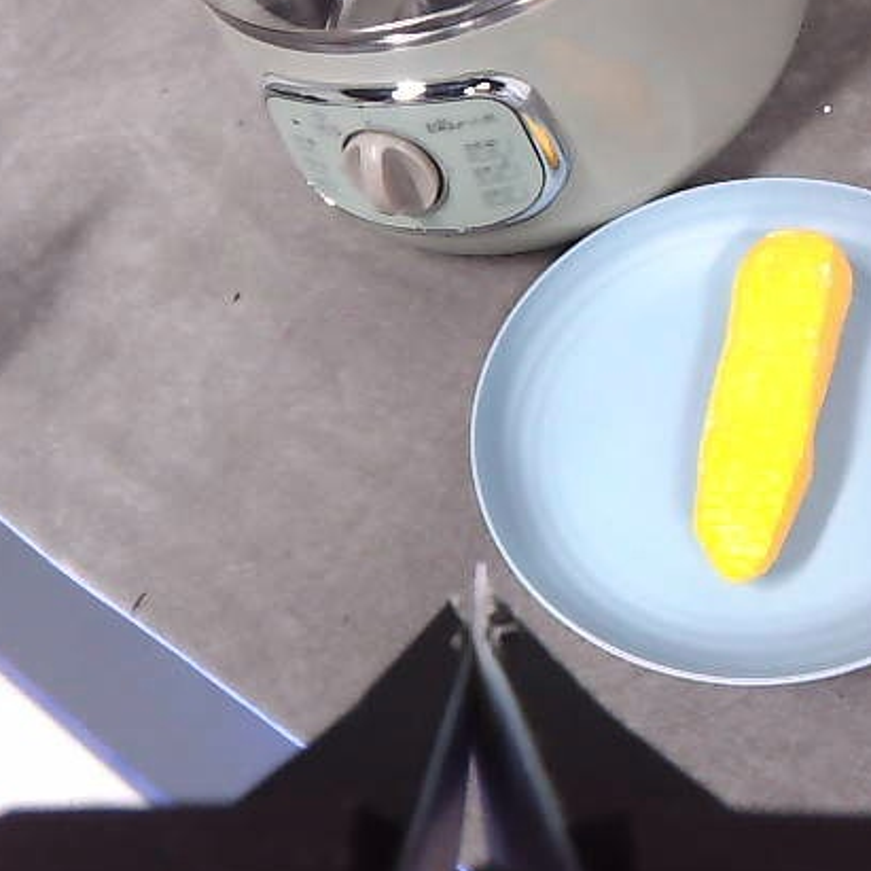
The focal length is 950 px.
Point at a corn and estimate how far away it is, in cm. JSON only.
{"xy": [791, 287], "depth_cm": 33.6}
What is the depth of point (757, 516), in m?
0.313
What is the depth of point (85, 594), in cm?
46.4
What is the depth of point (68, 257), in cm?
53.5
